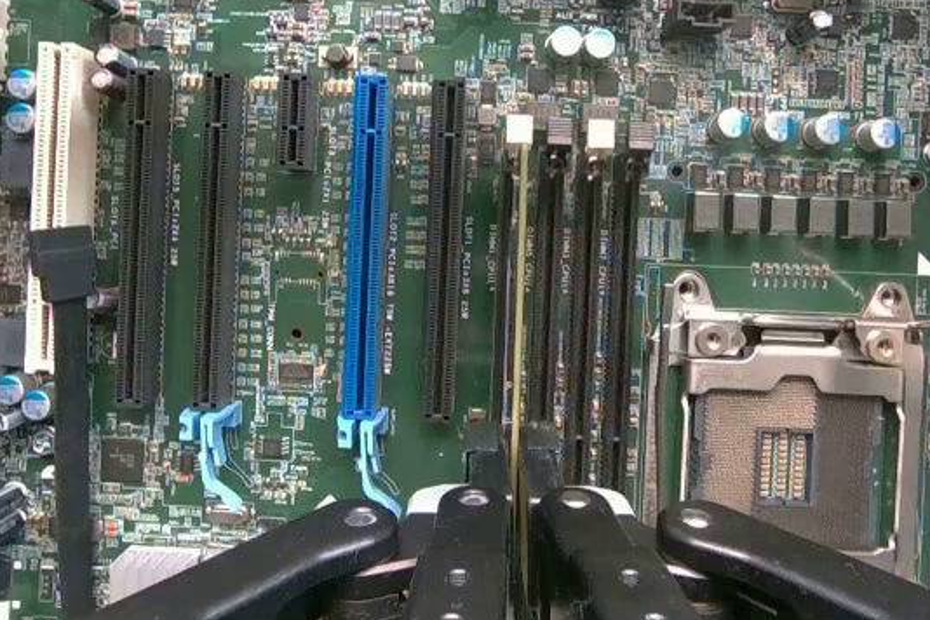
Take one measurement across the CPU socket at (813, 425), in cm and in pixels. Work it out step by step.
Physical span ≈ 6.7 cm
Endpoints: (682, 419), (922, 431)
Span in the image = √((922 - 682)² + (431 - 419)²) = 240 px
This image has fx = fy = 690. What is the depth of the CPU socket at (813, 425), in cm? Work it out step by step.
Distance = focal length · physical span / span in the image = 690 · 6.7 / 240 = 19.3 cm
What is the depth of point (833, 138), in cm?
18.2
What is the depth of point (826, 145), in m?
0.185
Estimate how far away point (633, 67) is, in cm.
19.0
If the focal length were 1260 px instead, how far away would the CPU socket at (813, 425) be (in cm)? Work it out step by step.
Distance = focal length · physical span / span in the image = 1260 · 6.7 / 240 = 35.2 cm
